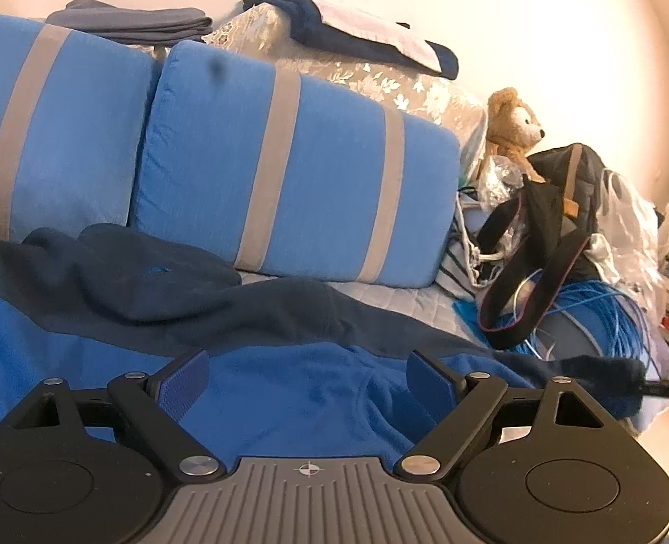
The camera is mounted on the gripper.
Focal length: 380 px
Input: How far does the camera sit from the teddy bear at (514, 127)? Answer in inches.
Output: 36.7 inches
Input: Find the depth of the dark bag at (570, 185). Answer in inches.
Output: 39.2 inches
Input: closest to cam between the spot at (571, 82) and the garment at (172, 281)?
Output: The garment at (172, 281)
